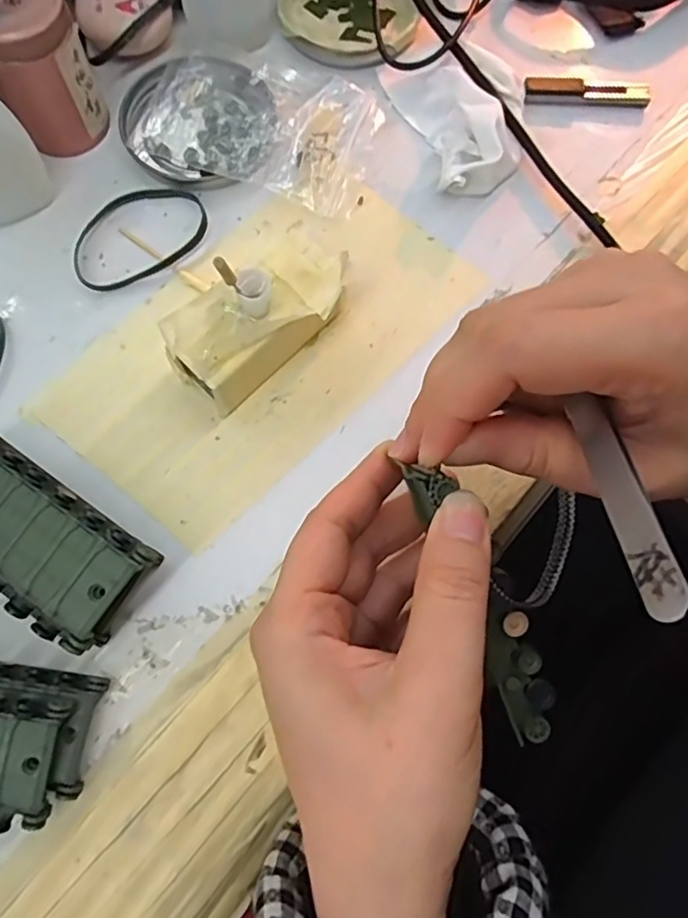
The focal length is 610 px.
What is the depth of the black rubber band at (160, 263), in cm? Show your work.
Opposite edges: (73, 268), (202, 204)
Physical span ~ 7.1 cm
Span in the image = sqrt((202 - 73)**2 + (268 - 204)**2) = 144 px
Distance = focal length * physical span / span in the image = 610 * 7.1 / 144 = 30.1 cm
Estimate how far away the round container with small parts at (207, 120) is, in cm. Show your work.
Opposite edges: (118, 120), (277, 120)
Physical span ~ 8.2 cm
Span in the image = 277 - 118 = 159 px
Distance = focal length * physical span / span in the image = 610 * 8.2 / 159 = 31.5 cm
